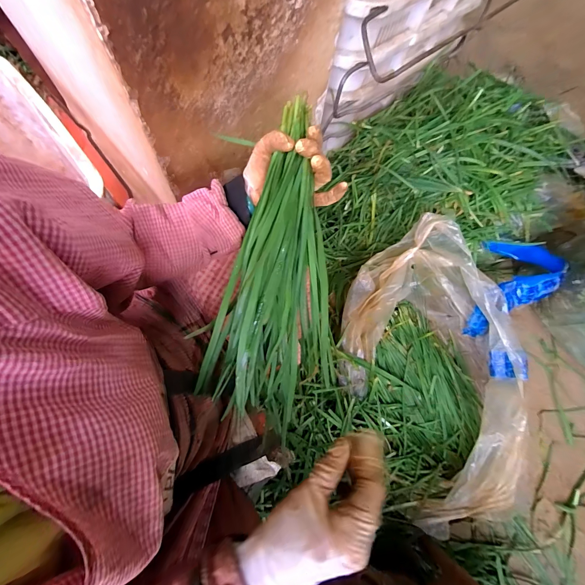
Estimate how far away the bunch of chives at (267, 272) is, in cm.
34.4
